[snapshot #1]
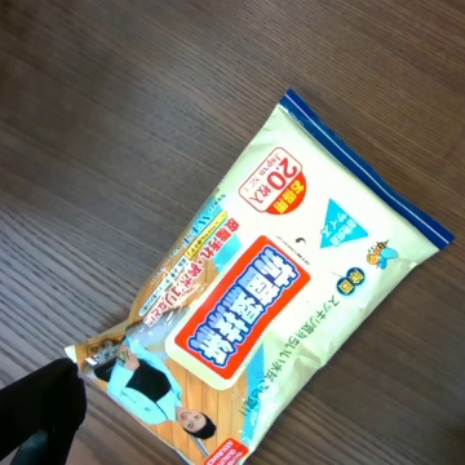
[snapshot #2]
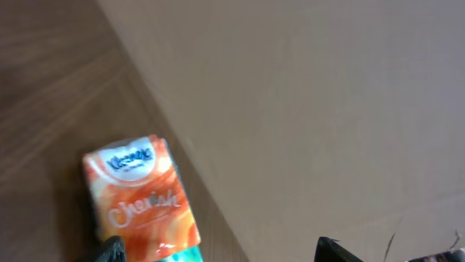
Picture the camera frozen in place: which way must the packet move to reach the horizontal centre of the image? Right.
